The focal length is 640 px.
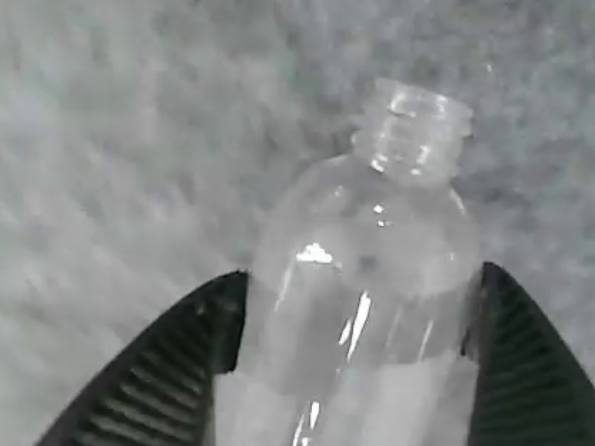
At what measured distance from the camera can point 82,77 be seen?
0.436ft

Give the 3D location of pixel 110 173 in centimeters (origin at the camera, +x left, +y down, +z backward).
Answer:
(3.9, -1.1, -13.9)

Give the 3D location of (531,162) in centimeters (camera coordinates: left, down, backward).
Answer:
(-5.0, -1.3, -13.4)

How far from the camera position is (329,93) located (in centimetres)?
13.1

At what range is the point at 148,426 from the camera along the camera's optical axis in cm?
9.2

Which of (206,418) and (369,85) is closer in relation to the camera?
(206,418)

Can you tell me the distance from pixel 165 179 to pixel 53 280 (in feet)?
0.114

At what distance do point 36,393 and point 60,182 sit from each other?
0.052 meters

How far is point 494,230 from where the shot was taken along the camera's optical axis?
138 mm

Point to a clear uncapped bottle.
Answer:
(379, 228)

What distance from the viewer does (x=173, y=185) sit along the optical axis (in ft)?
0.458

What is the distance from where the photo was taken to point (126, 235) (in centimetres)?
14.4

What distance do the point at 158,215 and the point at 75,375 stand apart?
44mm

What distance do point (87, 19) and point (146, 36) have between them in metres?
0.012

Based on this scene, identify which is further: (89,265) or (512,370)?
(89,265)

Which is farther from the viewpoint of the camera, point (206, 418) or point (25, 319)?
point (25, 319)

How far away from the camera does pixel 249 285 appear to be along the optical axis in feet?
0.444

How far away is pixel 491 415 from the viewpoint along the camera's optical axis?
93mm
